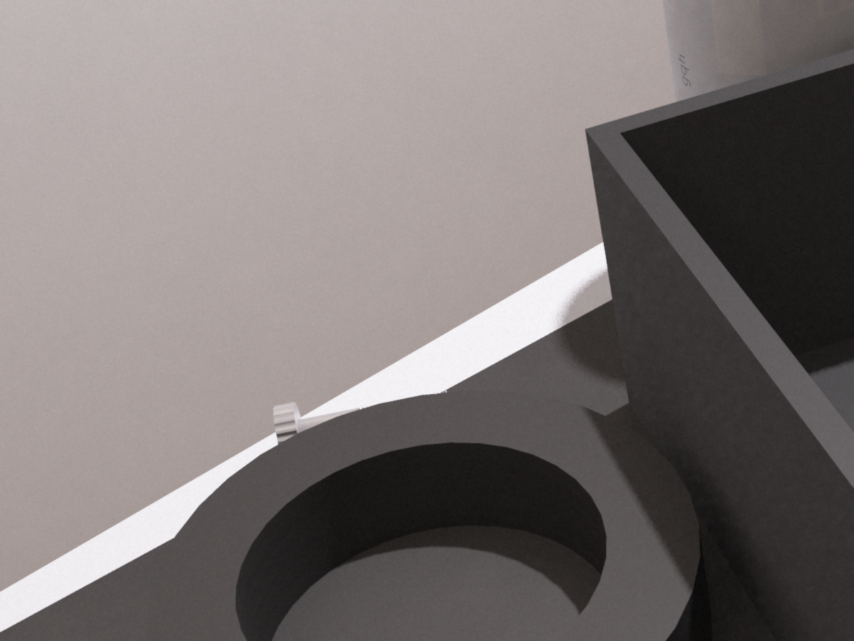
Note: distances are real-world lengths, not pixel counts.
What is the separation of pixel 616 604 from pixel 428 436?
7.1cm

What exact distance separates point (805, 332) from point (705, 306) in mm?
98

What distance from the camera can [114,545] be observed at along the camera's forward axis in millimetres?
443

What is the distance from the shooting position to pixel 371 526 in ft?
1.38

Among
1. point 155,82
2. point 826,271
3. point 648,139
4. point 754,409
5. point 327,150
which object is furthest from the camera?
point 327,150

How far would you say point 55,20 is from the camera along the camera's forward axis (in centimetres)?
78.2

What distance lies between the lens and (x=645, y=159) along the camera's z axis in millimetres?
408

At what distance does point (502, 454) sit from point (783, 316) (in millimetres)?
80

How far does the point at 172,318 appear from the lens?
2.861 ft

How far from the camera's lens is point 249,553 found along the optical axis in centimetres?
39.3

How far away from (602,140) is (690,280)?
0.06m

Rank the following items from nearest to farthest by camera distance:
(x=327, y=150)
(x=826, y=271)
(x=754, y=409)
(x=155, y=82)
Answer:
1. (x=754, y=409)
2. (x=826, y=271)
3. (x=155, y=82)
4. (x=327, y=150)

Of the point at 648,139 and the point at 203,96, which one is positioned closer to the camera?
the point at 648,139

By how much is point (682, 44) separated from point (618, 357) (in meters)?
0.08

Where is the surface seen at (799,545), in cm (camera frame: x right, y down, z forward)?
(6.7, 4.0, 33.8)

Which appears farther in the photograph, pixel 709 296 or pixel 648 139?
pixel 648 139

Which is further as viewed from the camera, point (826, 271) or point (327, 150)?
point (327, 150)

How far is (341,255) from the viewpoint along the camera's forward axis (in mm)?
917

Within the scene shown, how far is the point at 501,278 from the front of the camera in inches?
38.81

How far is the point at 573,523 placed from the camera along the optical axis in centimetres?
40.3

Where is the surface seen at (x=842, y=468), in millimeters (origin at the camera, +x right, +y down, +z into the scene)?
(66, 24, 301)

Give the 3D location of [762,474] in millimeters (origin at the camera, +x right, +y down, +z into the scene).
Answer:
(62, 28, 349)

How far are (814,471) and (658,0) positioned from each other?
0.69 meters
